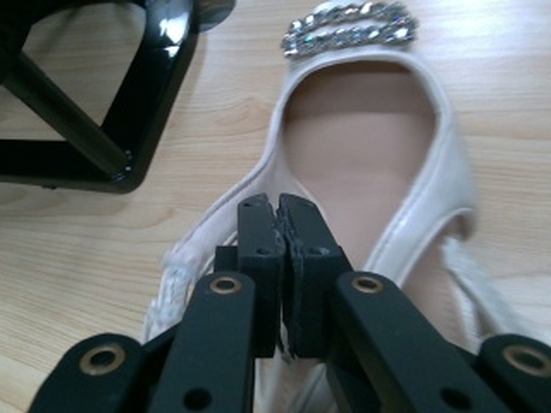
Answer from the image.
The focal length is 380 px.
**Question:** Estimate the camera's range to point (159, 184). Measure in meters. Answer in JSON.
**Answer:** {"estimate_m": 0.212}

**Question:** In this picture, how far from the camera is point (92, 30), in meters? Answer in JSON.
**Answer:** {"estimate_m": 0.304}

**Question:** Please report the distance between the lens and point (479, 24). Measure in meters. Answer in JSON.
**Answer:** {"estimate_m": 0.204}

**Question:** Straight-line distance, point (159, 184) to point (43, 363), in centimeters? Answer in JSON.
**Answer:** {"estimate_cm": 11.0}

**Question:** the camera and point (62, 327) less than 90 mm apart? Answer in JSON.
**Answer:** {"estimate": false}

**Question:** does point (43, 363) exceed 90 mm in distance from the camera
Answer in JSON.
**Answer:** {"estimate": true}

